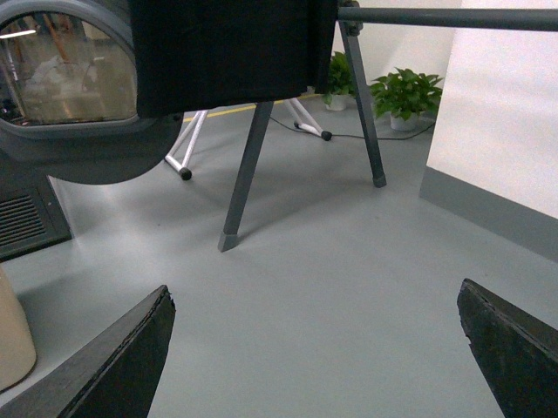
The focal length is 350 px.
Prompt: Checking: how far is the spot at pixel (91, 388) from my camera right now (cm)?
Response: 6 centimetres

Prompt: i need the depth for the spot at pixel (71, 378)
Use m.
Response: 0.07 metres

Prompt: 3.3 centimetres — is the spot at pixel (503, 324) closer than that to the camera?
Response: nope

